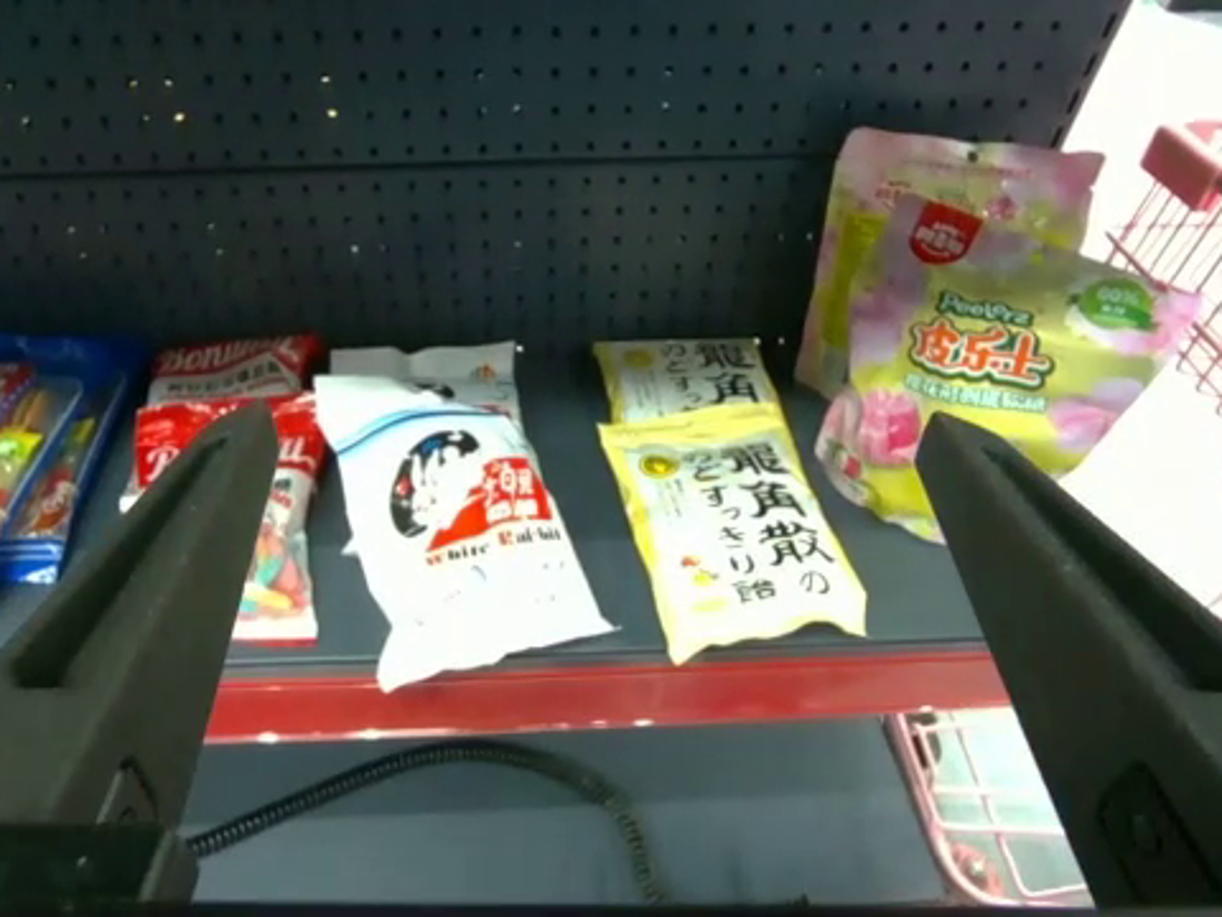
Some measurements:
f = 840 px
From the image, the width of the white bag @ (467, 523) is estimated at 0.118 metres.
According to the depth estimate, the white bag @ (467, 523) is 0.472 metres from the camera.
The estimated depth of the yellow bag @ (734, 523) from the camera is 0.505 metres.
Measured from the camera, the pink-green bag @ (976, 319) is 0.459 metres away.
